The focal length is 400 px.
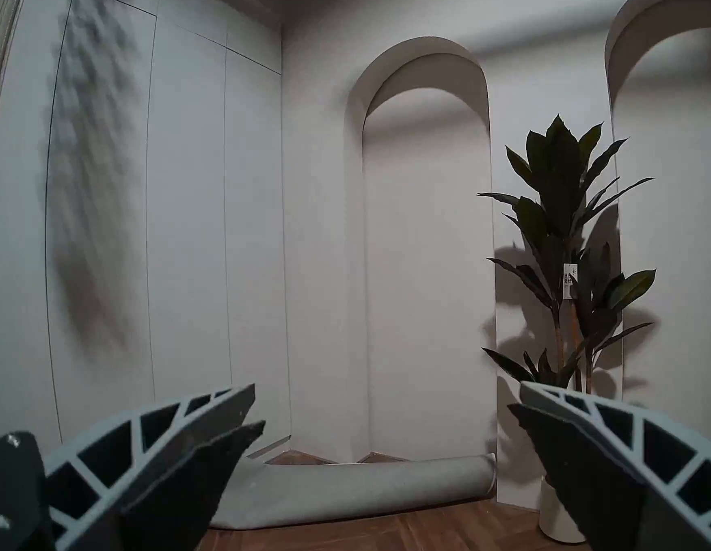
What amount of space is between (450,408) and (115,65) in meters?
2.15

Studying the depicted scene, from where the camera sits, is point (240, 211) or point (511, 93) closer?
point (511, 93)

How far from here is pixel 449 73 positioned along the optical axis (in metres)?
1.92

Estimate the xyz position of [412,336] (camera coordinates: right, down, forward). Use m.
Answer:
(0.292, 0.322, 2.058)

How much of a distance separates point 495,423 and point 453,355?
1.239 feet

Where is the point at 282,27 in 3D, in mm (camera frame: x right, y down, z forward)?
(-460, -1491, 2289)

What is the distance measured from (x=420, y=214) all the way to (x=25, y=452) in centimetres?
203.3

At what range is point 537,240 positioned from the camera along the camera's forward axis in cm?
133.0

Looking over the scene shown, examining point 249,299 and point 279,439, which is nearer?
point 249,299

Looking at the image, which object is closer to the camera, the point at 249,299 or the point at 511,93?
the point at 511,93

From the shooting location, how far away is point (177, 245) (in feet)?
5.83

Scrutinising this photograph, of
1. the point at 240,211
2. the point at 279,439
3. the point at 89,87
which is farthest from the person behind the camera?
the point at 279,439

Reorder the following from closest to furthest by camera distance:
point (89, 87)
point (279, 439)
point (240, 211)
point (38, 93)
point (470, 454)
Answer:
point (38, 93) → point (89, 87) → point (470, 454) → point (240, 211) → point (279, 439)

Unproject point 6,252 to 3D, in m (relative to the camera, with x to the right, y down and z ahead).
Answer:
(-1.169, -0.076, 1.203)

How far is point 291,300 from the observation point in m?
2.31

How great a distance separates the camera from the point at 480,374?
6.035 ft

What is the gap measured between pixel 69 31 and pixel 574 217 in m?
2.03

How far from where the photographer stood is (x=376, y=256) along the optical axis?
218.9cm

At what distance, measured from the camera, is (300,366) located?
7.489ft

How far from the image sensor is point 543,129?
150.8cm

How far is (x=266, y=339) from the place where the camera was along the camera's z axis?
7.236ft

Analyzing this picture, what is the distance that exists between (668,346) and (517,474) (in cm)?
82.5

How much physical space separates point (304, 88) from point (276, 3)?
1.920 feet
